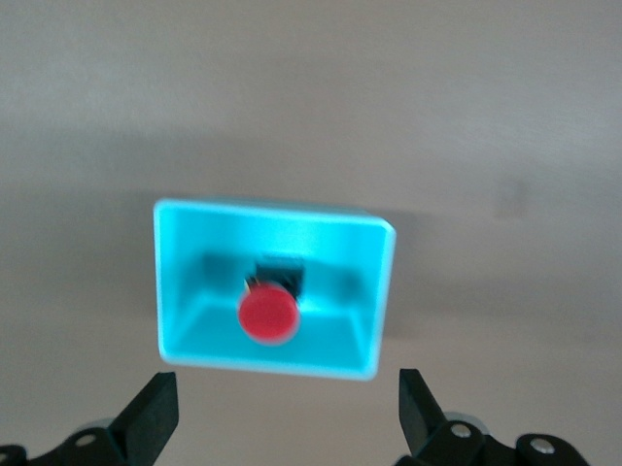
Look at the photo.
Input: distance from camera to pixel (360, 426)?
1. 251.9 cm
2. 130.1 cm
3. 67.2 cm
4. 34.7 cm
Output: 4
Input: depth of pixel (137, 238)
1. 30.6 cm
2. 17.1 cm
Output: 1
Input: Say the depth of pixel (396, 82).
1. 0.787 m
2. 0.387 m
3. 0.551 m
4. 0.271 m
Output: 4
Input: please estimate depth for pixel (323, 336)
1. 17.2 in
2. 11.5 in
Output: 2
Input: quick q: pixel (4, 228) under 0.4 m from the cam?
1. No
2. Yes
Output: 2
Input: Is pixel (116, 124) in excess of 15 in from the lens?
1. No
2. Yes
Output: 1
